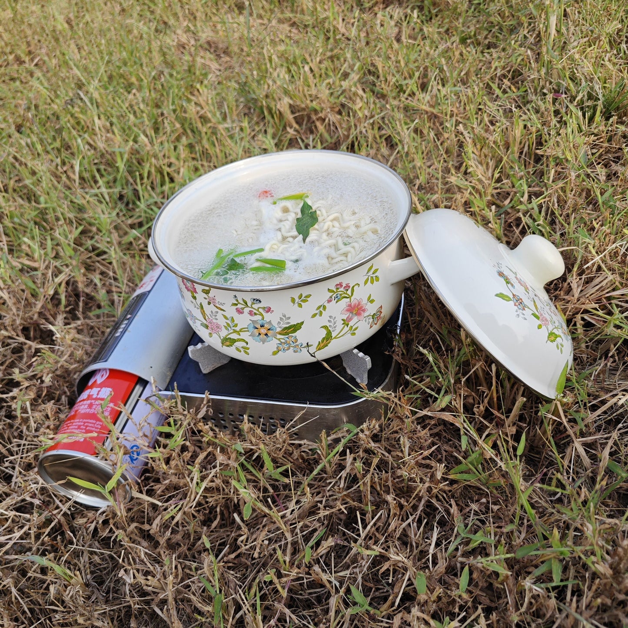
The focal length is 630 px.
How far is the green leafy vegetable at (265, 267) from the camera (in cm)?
49.5
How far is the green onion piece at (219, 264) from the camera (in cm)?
51.2
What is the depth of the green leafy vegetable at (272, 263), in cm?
49.8
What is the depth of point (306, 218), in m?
0.522
